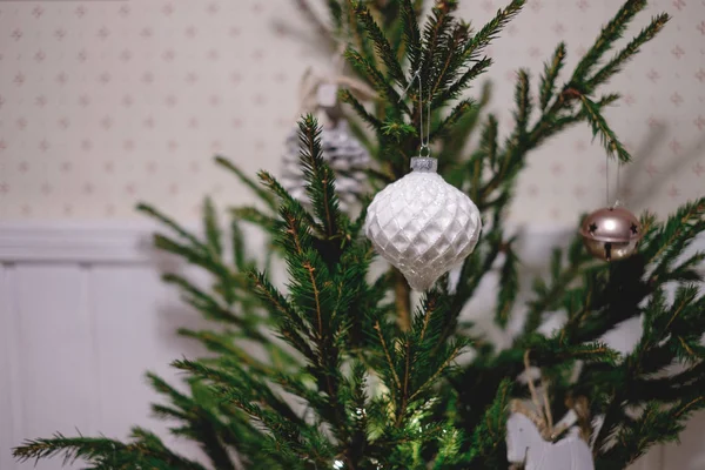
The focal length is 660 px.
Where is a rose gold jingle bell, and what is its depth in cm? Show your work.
Pixel: (611, 233)
Endpoints: (581, 233), (640, 234)
Span in pixels = √((640 − 581)² + (234 − 233)²) = 59 px
Actual span ≈ 4.8 cm
Depth = focal length × actual span / span in pixels = 660 × 4.8 / 59 = 53.7 cm
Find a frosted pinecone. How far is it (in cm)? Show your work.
Pixel: (337, 161)
Endpoints: (282, 168), (369, 161)
Span in pixels = √((369 − 282)² + (168 − 161)²) = 87 px
Actual span ≈ 7.7 cm
Depth = focal length × actual span / span in pixels = 660 × 7.7 / 87 = 58.4 cm
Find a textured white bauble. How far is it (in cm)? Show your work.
Pixel: (423, 225)
Endpoints: (411, 159), (432, 283)
Span in pixels = √((432 − 411)² + (283 − 159)²) = 126 px
Actual span ≈ 8.3 cm
Depth = focal length × actual span / span in pixels = 660 × 8.3 / 126 = 43.5 cm
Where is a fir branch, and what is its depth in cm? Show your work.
Pixel: (319, 176)
Endpoints: (304, 118), (333, 236)
Span in pixels = √((333 − 304)² + (236 − 118)²) = 122 px
Actual span ≈ 8.0 cm
Depth = focal length × actual span / span in pixels = 660 × 8.0 / 122 = 43.3 cm
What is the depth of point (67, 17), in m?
0.73
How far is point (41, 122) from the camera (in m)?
0.74
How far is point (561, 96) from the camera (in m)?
0.52
